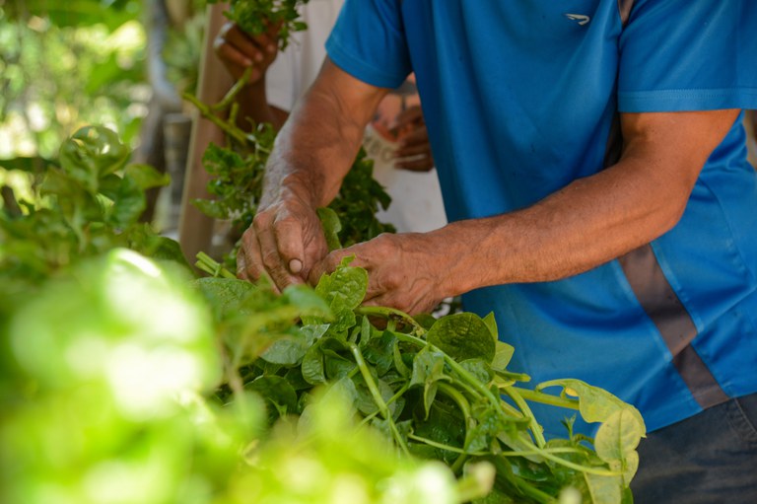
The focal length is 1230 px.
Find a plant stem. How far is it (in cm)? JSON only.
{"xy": [378, 396], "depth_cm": 111.3}
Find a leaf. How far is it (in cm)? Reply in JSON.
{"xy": [593, 400], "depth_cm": 114.7}
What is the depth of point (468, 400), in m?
1.132
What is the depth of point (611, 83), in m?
1.589
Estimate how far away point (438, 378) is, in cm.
110.9
